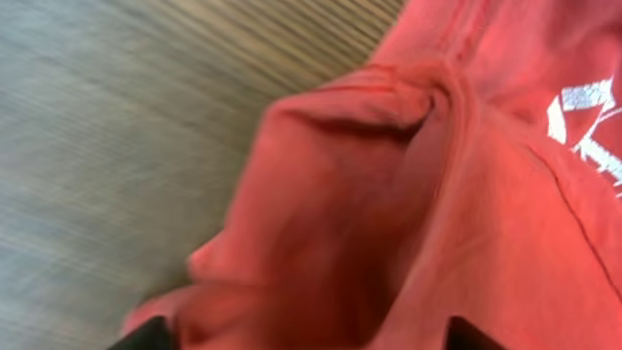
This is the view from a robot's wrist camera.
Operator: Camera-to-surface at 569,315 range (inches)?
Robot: 6.0 inches
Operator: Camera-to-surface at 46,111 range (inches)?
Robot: 4.7 inches
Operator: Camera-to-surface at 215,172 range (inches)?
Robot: 5.2 inches
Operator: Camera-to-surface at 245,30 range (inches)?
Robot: 5.0 inches
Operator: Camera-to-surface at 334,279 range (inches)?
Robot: 5.4 inches
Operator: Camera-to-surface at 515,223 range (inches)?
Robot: 5.4 inches
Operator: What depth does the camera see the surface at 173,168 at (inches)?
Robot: 5.1 inches
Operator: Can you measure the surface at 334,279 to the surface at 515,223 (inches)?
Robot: 2.3 inches
